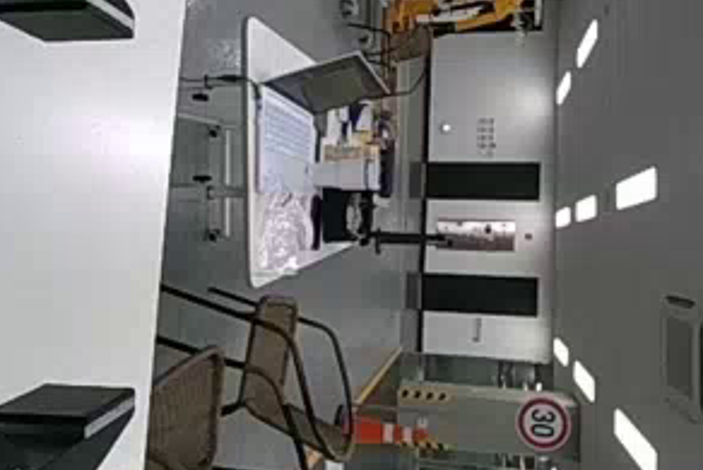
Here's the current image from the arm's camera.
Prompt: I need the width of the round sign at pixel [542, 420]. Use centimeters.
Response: 45.2 centimeters

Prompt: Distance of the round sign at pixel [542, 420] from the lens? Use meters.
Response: 4.457 meters

